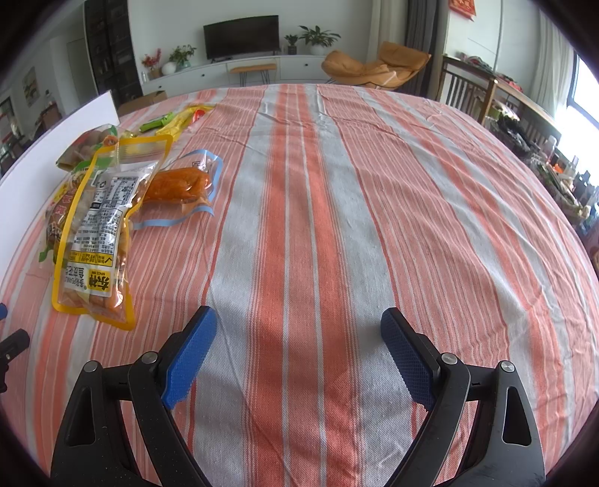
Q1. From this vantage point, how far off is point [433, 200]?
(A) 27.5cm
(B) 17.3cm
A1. B

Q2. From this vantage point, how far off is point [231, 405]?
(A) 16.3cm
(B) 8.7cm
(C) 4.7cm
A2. B

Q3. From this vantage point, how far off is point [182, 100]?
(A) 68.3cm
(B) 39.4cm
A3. B

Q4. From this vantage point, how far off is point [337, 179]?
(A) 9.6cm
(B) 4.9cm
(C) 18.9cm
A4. C

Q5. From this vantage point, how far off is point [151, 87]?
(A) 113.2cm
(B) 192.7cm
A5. B

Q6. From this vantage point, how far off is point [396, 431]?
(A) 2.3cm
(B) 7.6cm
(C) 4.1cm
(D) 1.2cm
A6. B

